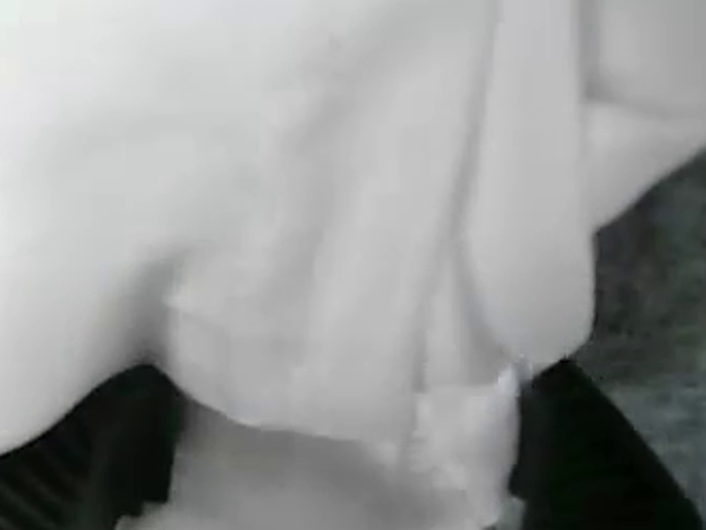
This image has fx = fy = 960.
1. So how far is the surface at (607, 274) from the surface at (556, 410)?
1.6 centimeters
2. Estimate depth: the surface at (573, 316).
10.6 centimeters
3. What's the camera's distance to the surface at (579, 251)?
10.1 centimeters
